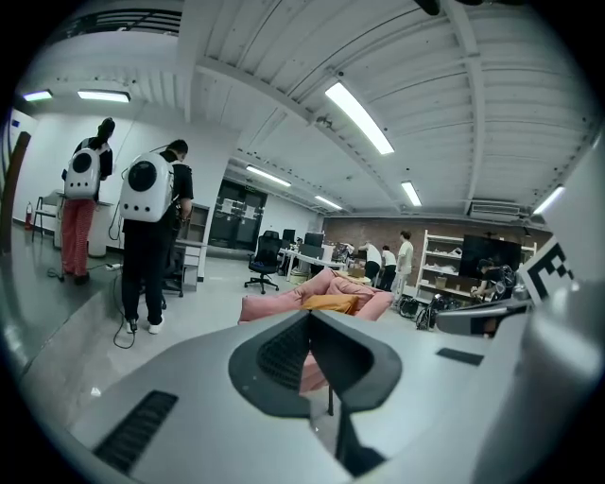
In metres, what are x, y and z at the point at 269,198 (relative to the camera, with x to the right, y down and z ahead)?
(-1.352, -1.687, 5.229)

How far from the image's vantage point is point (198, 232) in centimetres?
200.1

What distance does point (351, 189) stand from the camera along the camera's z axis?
4.126 metres

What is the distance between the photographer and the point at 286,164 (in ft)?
11.116

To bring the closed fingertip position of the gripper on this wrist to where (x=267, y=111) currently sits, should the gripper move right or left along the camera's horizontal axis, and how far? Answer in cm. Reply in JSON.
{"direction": "left", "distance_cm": 59.5}

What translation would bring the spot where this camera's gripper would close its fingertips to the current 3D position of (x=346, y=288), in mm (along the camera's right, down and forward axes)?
(256, 247, 768)

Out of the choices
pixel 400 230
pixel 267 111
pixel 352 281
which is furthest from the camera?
pixel 400 230

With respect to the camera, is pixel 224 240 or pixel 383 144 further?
pixel 224 240

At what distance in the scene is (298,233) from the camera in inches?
238.41

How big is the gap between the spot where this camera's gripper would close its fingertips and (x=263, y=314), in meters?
0.895

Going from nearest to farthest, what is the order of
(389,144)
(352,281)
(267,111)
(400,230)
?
(352,281), (389,144), (267,111), (400,230)

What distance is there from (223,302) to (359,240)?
16.455 ft

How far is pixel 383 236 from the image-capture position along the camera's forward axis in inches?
188.19

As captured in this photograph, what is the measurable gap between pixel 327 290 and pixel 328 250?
177.4 centimetres

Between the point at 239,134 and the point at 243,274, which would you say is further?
the point at 243,274

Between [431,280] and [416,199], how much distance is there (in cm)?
236.4

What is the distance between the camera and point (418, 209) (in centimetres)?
395.0

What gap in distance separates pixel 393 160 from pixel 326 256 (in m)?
2.296

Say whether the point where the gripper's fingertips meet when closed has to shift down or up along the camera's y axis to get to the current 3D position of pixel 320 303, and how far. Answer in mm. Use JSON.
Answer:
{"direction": "down", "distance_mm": 294}

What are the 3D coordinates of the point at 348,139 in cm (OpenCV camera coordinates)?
(72.4, -174.1, 206.0)

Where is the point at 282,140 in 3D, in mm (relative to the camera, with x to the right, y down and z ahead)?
(-452, -1989, 2426)

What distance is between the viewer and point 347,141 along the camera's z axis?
2.112m

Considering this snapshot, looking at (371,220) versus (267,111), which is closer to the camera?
(267,111)

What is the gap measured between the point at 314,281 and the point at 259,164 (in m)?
3.382

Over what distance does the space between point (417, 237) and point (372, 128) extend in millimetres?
4014

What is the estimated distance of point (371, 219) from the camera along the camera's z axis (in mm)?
5242

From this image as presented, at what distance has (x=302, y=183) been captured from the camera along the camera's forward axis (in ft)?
13.658
